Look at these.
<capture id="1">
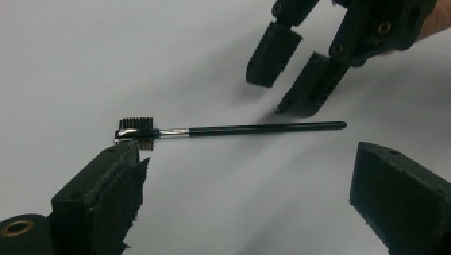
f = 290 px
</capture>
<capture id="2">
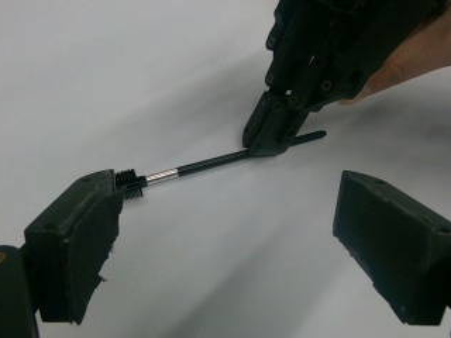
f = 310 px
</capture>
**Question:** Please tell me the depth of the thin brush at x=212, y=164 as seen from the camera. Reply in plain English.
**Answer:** Roughly 20.7 centimeters from the viewpoint.

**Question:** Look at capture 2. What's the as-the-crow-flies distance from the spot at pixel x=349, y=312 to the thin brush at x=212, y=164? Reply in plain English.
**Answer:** I'd say 11.5 centimeters.

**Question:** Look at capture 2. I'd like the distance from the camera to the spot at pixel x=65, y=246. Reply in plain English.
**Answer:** Looks like 6.1 centimeters.

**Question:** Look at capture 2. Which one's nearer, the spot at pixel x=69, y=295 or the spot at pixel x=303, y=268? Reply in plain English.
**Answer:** I'd say the spot at pixel x=69, y=295.

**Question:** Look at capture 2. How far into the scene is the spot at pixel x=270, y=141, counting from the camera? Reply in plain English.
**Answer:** It's roughly 20.2 centimeters from the lens.

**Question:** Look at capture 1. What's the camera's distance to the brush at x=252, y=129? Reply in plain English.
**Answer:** 21.4 centimeters.

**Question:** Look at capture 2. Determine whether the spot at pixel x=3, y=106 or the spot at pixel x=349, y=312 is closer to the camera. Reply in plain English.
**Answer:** The spot at pixel x=349, y=312, by the look of it.

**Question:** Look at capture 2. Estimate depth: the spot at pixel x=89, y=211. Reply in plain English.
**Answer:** Depth: 7.2 centimeters.

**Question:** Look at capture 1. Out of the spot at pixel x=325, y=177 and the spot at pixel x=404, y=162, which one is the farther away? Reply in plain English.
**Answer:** The spot at pixel x=325, y=177, I'd say.

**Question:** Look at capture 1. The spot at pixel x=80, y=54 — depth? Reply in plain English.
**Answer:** I'd estimate 25.7 centimeters.

